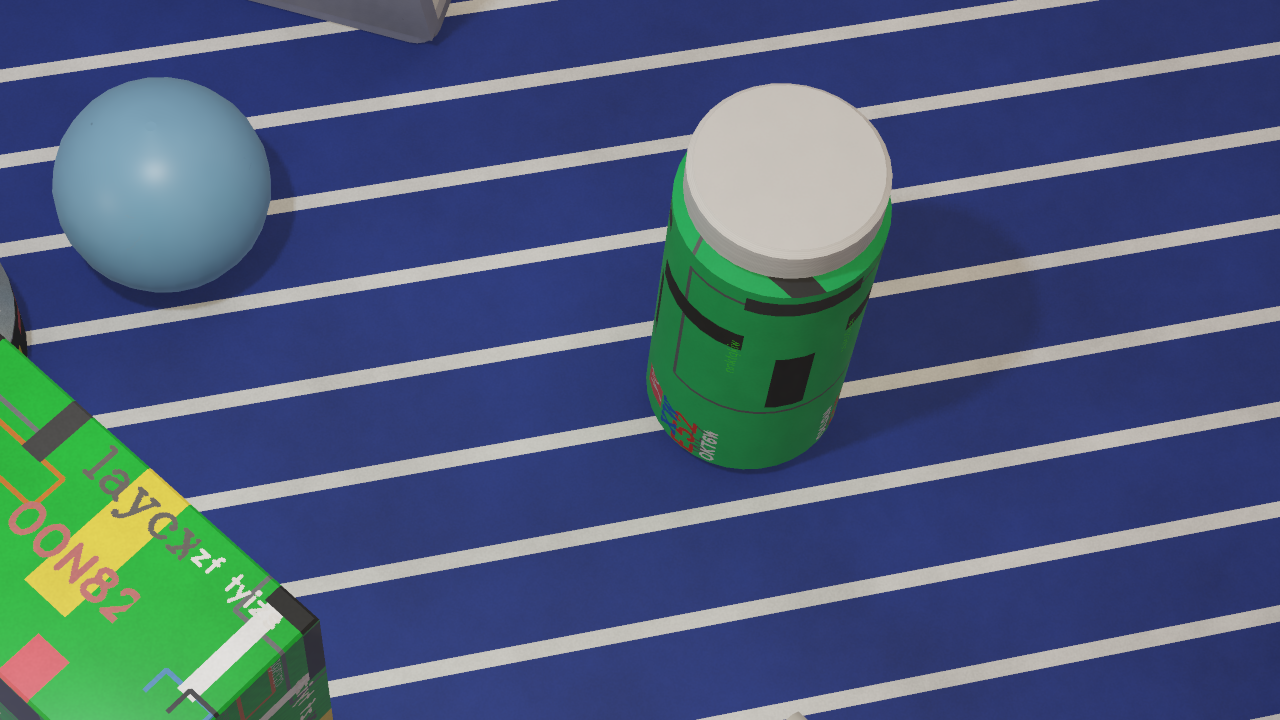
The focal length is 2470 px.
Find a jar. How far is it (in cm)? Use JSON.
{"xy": [766, 273], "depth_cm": 71.5}
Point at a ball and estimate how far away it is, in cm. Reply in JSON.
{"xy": [161, 184], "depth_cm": 79.2}
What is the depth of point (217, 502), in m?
0.81
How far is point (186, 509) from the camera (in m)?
0.58
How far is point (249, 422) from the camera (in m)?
0.83
